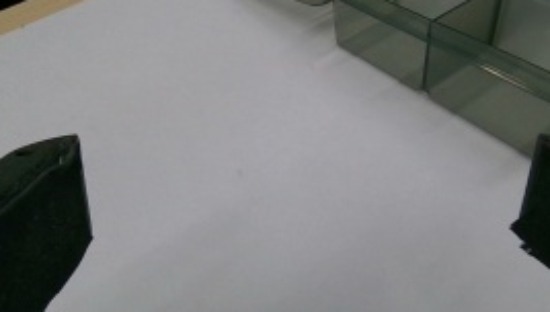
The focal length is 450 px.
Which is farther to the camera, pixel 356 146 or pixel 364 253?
pixel 356 146

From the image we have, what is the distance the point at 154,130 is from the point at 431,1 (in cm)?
16.0

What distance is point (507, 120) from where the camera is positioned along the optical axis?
17.6 centimetres

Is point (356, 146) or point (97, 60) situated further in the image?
point (97, 60)

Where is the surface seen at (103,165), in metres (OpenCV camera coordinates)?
(-0.081, 0.004, 0.211)

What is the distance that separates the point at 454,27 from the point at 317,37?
0.085 metres

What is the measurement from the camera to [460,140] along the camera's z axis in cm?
19.0

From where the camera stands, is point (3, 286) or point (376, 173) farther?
point (376, 173)

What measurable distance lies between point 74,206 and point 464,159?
15.2cm

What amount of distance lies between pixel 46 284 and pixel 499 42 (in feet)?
0.705

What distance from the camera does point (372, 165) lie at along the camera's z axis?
0.188 meters

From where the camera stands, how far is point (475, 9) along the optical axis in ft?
0.634

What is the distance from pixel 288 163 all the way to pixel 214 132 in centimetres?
4.3

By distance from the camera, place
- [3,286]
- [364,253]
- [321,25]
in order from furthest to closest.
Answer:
[321,25] > [364,253] > [3,286]

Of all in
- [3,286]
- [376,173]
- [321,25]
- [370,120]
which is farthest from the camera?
[321,25]

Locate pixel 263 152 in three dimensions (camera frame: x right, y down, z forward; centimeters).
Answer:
(-0.5, -0.1, 20.2)

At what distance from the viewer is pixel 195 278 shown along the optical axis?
16.3cm

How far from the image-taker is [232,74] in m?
0.244

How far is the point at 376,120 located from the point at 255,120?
58mm

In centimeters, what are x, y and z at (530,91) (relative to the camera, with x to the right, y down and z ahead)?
(9.0, -2.3, 15.6)

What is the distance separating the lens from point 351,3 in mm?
212

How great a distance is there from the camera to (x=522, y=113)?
0.169 meters

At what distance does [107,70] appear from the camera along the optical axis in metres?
0.265
